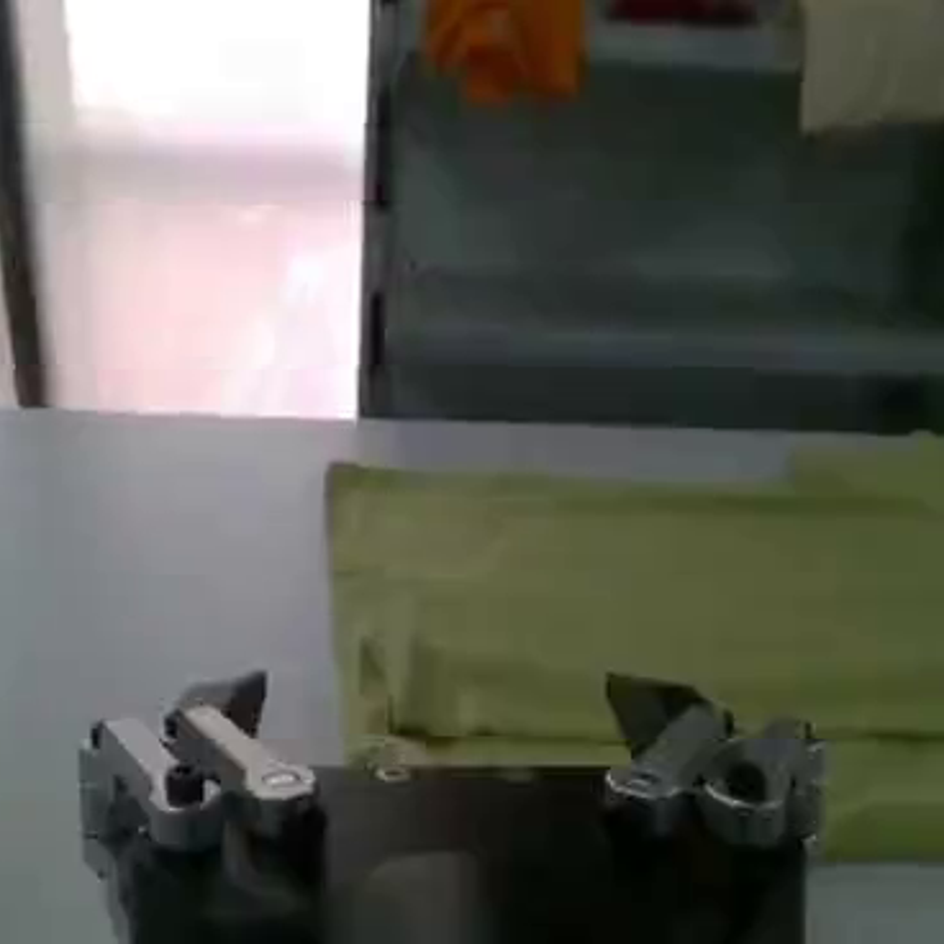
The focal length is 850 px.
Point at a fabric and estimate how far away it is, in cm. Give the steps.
Pixel: (506, 44)
Edges: (427, 52), (581, 52)
Size in pixels = 581 - 427 = 154 px
True size ≈ 17.6 cm
Depth = focal length × true size / size in pixels = 850 × 17.6 / 154 = 97.1 cm
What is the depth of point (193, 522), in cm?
42.9
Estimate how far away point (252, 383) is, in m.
1.716
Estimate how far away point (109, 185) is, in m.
1.584
